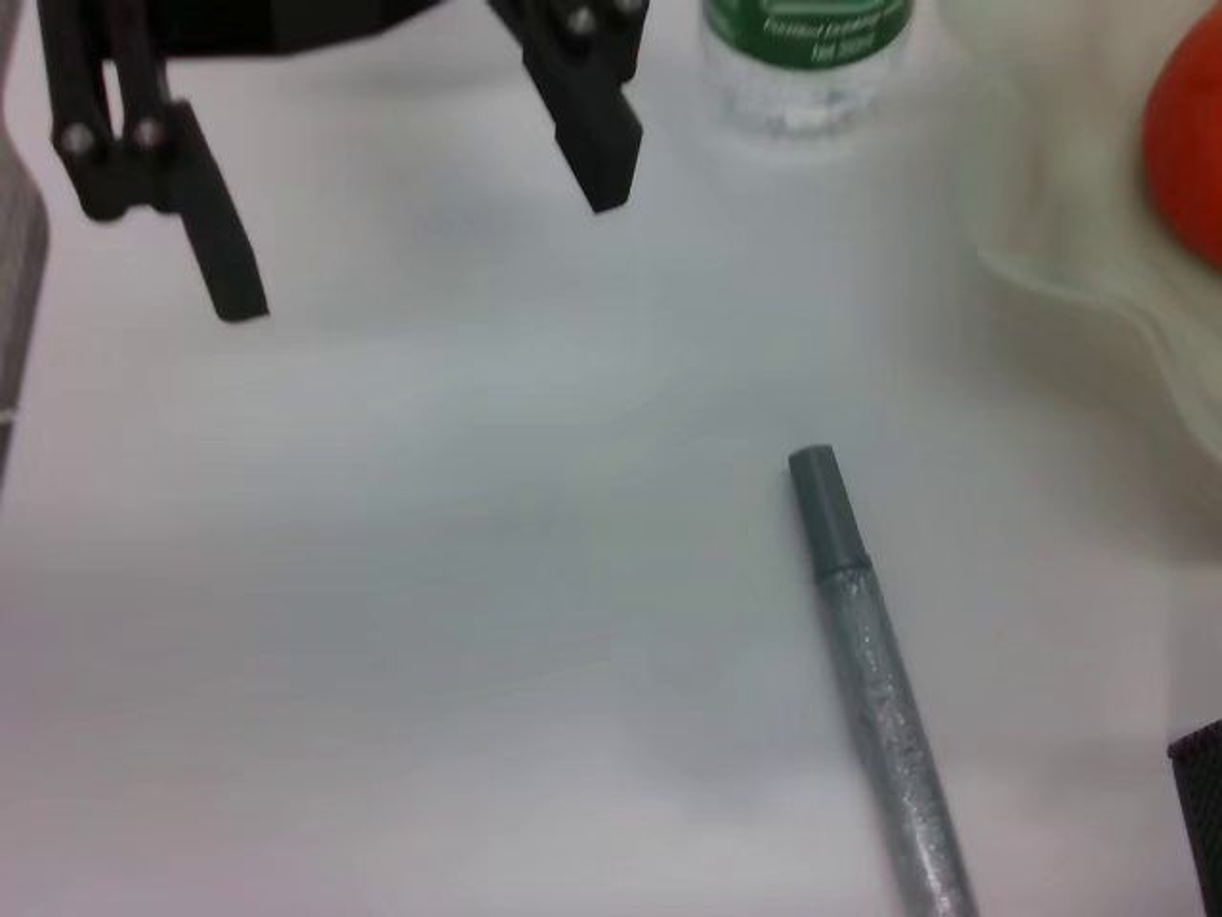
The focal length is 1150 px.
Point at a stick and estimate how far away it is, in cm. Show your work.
Position in the image: (879, 690)
Edges: (841, 696), (907, 676)
Size in pixels = sqrt((907 - 841)**2 + (696 - 676)**2) = 69 px
Physical size ~ 1.6 cm
Distance from the camera = focal length * physical size / size in pixels = 1150 * 1.6 / 69 = 26.7 cm
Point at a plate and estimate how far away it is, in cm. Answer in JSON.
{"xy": [1089, 287], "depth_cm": 30.9}
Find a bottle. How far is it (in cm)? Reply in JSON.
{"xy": [812, 58], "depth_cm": 30.8}
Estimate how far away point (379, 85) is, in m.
0.354
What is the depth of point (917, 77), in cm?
34.5
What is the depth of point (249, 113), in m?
0.352
